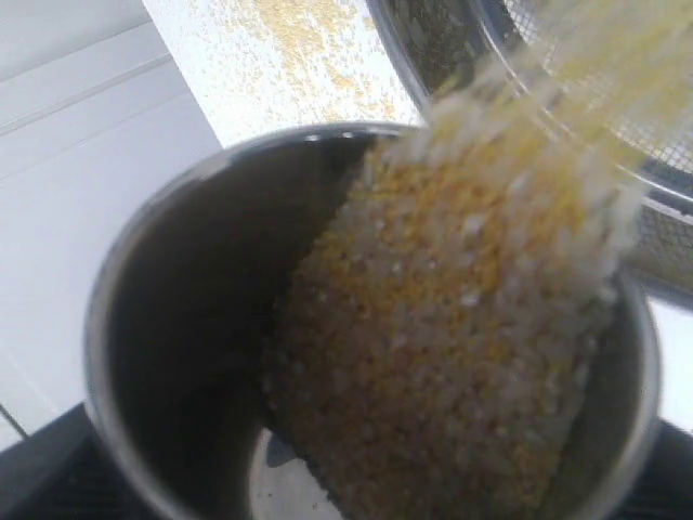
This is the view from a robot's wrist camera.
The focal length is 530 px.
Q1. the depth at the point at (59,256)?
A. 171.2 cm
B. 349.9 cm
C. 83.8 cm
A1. C

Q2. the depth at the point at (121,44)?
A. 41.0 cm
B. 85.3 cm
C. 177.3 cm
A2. B

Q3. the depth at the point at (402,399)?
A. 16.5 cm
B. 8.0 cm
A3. B

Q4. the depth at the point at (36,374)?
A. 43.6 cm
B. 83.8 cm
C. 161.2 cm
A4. B

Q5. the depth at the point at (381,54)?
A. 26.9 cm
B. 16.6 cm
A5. A

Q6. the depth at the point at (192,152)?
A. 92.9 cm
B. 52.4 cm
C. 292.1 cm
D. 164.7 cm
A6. A

